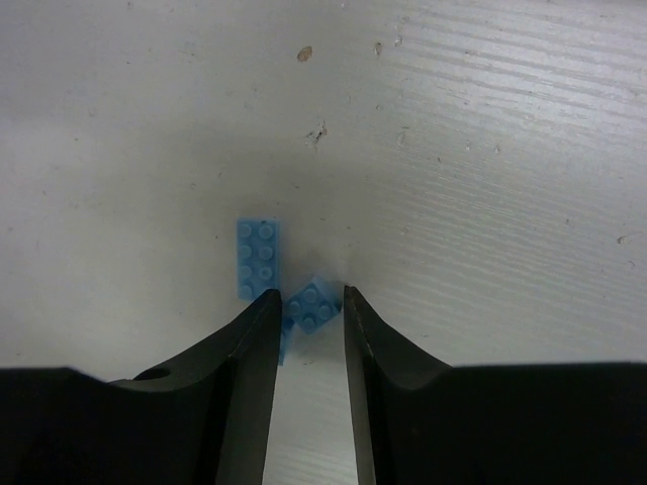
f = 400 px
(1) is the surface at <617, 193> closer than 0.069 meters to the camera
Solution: No
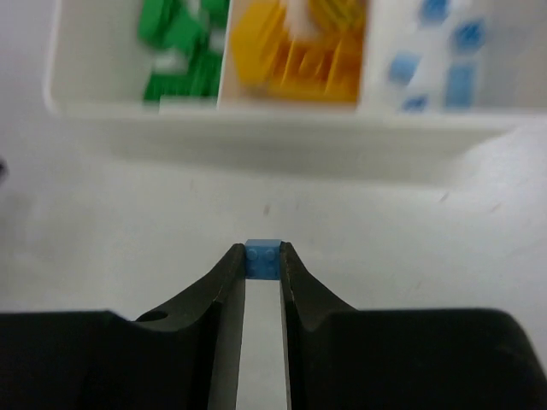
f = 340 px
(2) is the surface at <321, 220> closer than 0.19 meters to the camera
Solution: No
